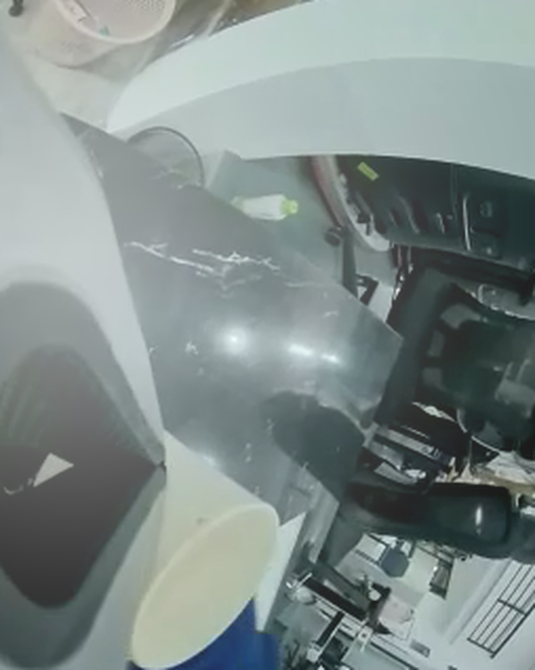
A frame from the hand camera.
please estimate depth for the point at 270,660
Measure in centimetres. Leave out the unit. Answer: 10.3
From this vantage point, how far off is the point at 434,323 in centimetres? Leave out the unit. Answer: 119.3
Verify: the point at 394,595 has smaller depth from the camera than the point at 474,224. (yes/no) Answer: No
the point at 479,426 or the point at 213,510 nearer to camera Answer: point at 213,510
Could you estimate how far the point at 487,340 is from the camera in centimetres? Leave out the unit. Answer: 111.0
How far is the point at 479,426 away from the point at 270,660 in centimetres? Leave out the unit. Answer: 139.4
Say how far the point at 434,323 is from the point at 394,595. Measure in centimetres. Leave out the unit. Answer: 550.8
